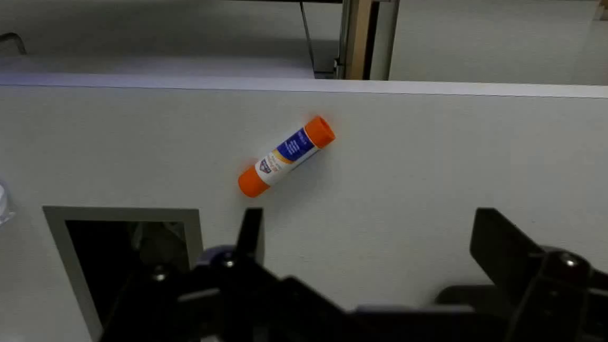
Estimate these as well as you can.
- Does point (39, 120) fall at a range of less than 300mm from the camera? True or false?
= false
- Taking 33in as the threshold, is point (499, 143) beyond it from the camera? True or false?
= false
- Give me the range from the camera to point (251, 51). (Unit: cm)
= 58
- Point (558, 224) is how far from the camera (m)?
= 0.45
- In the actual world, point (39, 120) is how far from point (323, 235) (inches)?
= 12
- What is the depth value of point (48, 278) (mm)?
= 467
